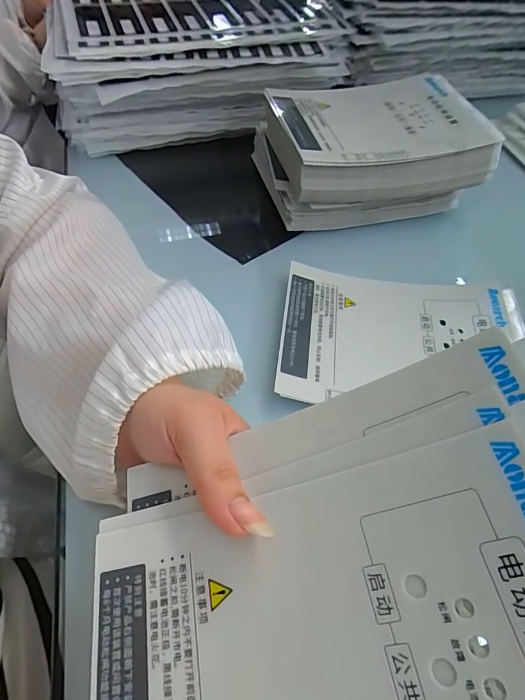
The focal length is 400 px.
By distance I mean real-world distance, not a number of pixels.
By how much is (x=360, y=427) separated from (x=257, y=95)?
40.2 cm

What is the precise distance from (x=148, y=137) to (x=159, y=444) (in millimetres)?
392

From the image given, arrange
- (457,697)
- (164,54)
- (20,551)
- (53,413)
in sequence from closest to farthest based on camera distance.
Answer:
(457,697) < (53,413) < (20,551) < (164,54)

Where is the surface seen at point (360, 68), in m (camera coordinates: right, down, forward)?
(0.117, -0.336, 0.470)

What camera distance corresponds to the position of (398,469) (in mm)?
149

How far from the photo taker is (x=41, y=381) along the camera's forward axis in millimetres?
240

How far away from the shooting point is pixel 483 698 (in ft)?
0.380

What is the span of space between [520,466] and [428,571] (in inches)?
1.83

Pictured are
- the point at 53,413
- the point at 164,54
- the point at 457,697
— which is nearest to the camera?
the point at 457,697

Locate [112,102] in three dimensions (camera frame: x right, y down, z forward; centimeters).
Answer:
(-14.9, -24.6, 39.2)

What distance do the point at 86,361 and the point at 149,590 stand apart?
12.7 cm

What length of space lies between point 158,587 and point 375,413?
0.378 feet

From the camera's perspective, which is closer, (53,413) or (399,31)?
(53,413)

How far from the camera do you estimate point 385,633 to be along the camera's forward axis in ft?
0.436

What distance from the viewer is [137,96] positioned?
1.253 feet

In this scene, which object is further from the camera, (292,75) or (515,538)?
(292,75)

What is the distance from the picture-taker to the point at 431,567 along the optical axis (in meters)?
0.133

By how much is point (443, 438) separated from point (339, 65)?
441 mm

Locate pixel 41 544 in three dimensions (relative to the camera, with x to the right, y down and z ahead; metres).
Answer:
(-0.179, 0.158, 0.320)

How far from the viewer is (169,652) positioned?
6.01 inches

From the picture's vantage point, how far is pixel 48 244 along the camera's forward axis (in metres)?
0.256

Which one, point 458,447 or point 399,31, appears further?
point 399,31

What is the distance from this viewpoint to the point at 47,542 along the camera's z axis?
1.076ft
